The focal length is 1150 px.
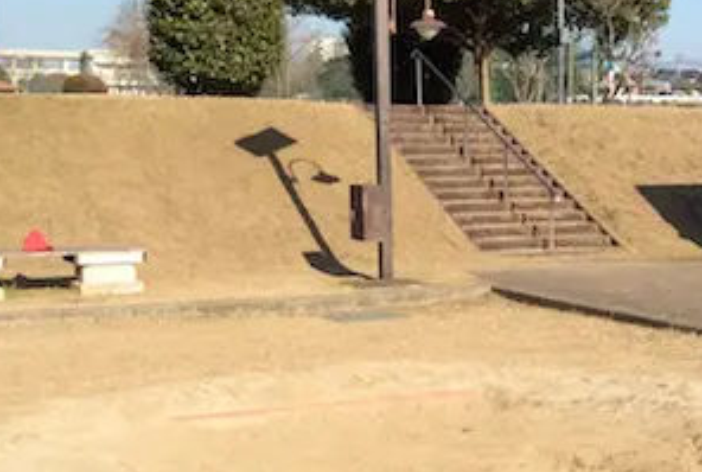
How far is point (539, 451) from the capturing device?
6.83 metres

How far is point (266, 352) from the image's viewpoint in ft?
33.7

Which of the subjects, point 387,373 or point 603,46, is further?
point 603,46

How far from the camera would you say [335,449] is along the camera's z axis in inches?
278

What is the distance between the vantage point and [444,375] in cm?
899

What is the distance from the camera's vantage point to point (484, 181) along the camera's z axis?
20039mm

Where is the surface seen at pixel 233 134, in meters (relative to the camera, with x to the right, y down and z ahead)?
(-1.95, -1.71, 19.86)

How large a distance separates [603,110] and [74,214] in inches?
460

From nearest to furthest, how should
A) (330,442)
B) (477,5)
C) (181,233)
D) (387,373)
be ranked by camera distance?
(330,442) → (387,373) → (181,233) → (477,5)

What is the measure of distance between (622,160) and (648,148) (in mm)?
975

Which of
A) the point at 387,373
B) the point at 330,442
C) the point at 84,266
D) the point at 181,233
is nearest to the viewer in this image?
the point at 330,442

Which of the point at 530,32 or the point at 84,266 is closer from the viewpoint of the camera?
the point at 84,266

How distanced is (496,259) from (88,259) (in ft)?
20.0

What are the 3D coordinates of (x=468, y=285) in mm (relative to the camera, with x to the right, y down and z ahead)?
(1421, 602, 13894)

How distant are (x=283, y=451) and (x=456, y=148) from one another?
14602 mm

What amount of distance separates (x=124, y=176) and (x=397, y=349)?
8.85 metres

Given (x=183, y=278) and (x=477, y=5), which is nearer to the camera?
(x=183, y=278)

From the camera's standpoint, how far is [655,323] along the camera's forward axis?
11058 mm

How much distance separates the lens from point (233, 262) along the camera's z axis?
1604 centimetres

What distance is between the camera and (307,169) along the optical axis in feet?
62.8

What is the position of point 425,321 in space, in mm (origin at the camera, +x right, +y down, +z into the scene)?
(781, 890, 12008)

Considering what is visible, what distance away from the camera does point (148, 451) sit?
23.2ft

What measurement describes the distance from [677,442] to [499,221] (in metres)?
11.9
